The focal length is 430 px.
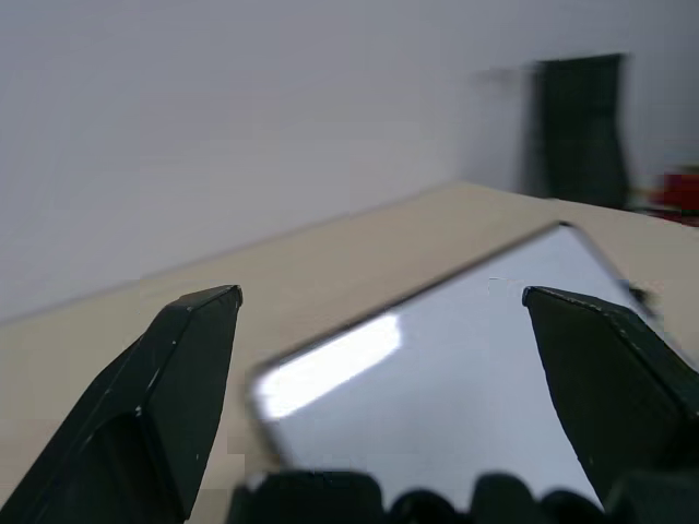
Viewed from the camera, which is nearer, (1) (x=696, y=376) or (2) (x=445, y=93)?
(1) (x=696, y=376)

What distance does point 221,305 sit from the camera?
0.090 meters

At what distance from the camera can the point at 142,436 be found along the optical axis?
0.060 meters

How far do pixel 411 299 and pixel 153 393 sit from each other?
7.74 inches

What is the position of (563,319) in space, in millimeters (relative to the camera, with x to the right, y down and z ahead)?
(44, 11, 88)

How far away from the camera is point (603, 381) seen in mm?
74

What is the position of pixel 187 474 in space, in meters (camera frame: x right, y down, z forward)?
(-0.027, 0.035, 0.070)

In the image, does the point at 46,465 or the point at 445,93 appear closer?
the point at 46,465

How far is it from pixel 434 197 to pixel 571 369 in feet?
2.462

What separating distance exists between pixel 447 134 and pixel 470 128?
0.065m

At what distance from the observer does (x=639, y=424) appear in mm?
66

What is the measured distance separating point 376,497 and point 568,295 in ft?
0.195

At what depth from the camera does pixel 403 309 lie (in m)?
0.241

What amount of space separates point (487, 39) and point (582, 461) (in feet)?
2.935

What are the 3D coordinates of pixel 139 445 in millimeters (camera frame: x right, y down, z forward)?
(-30, 26, 61)

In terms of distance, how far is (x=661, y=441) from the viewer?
62 millimetres

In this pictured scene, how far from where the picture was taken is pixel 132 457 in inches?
2.40

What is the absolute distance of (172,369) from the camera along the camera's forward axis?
0.216 feet

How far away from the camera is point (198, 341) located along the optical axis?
7.6cm
